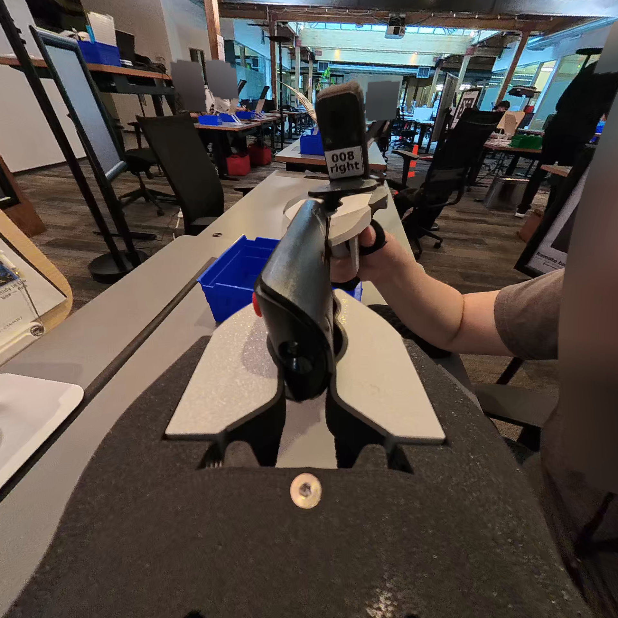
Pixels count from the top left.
- distance from camera to the spot at x=115, y=213? In metres, please.
- 0.87m
- Please identify which of the spot at x=529, y=278 and the spot at x=127, y=271 is nearest the camera.
- the spot at x=127, y=271
- Determine whether the spot at x=423, y=327 or the spot at x=497, y=192 is closer to the camera.
- the spot at x=423, y=327
- Seen from the camera, which is farther off, the spot at x=104, y=245 or the spot at x=300, y=3?
- the spot at x=300, y=3
- how far away is the spot at x=104, y=245 from the spot at x=127, y=271
In metres, please.
- 0.71m
- What distance is there between the spot at x=497, y=192 and the spot at x=423, y=327? In metres, please.
- 4.27m
